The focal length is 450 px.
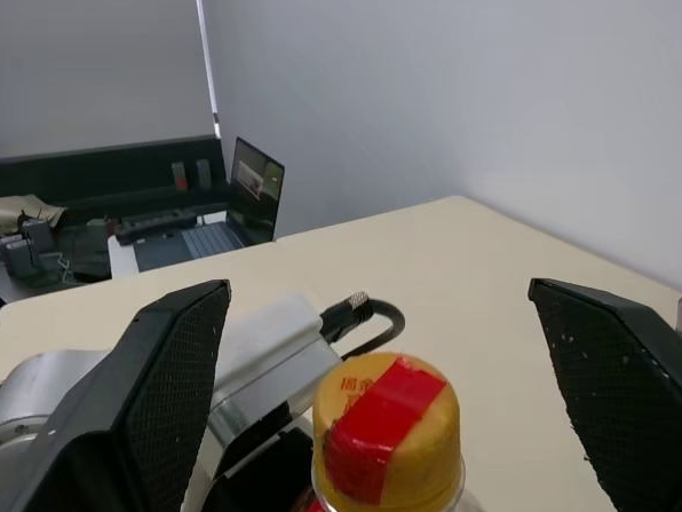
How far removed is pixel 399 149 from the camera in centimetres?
93.2

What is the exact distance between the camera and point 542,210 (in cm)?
72.9

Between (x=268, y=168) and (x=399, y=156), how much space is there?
10.81 inches

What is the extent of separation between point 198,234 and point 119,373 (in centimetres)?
93.8

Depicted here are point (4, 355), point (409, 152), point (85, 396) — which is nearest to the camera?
point (85, 396)

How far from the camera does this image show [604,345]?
0.076 meters

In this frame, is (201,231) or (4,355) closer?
(4,355)

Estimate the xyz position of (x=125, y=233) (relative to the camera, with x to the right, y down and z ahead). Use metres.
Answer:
(-0.455, -0.048, 0.941)

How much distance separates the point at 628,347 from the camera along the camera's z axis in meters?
0.070

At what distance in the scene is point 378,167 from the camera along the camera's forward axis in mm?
1000

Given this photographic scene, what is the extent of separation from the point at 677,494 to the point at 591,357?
2.3 cm

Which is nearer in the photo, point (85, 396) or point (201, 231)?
point (85, 396)

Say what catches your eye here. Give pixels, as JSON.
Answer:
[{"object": "yellow cap", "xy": [386, 435]}]

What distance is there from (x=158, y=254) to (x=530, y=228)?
27.60 inches

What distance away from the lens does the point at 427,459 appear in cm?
9.0

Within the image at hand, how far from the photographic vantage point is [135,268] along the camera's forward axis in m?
0.874

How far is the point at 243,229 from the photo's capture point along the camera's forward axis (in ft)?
3.143

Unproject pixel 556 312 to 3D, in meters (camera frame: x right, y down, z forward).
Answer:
(0.044, 0.012, 0.093)
